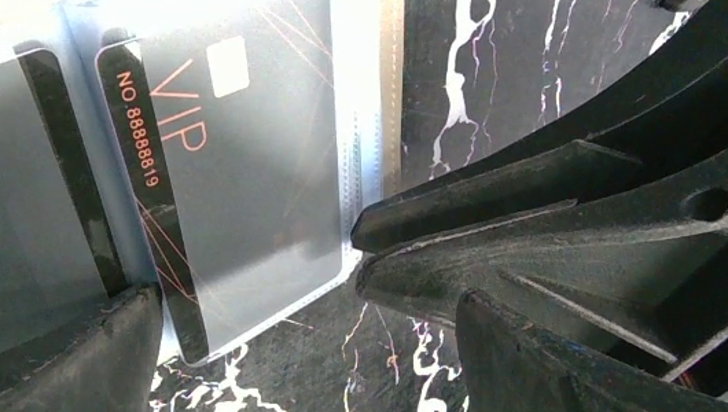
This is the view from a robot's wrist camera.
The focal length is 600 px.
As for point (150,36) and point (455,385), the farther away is point (455,385).
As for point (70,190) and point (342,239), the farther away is point (342,239).
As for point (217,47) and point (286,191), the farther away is point (286,191).
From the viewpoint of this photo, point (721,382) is fifteen centimetres away.
